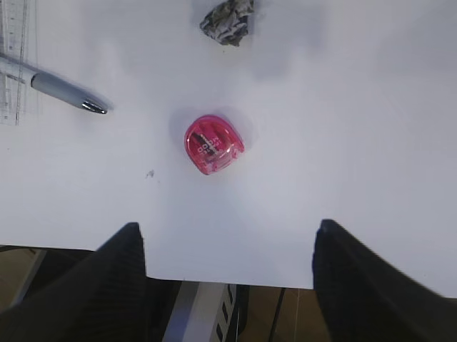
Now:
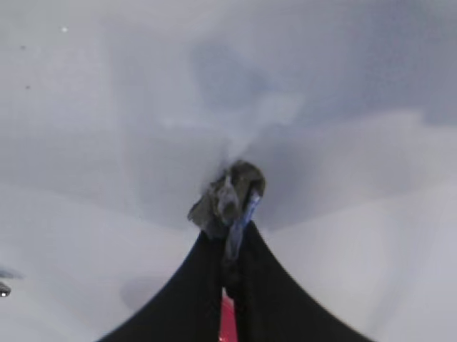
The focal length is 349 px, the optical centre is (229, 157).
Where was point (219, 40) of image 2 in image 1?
out of view
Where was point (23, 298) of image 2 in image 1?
[111, 128]
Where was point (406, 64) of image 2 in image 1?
out of view
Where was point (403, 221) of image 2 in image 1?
[324, 54]
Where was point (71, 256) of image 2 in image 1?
[149, 85]
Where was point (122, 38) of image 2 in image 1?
out of view
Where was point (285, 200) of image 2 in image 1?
[265, 40]
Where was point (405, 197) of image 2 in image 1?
[322, 36]
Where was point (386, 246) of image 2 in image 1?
[319, 74]
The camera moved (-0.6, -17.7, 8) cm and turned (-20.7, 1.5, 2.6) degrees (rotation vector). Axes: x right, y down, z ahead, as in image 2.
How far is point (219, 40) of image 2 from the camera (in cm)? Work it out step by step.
Match in image 1: out of view, so can't triangulate
Estimated depth ≈ 8.6 cm
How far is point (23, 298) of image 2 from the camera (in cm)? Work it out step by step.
Match in image 1: (111, 128)
Lens distortion: small
Corrected for the turn = (111, 128) rotated by (20.7, -1.5, -2.6) degrees = (84, -3)
Disparity in y = -3 − 298 = -301 px
Pixels from centre = -3 − 157 = -160 px
Depth = (focal length × move down − pixels from centre × move ahead) ÷ disparity = (349 × (-17.7) − (-160) × 8) ÷ (-301) = (-6177.3 − (-1280)) ÷ (-301) = -4897.3 ÷ (-301) = 16.3 cm
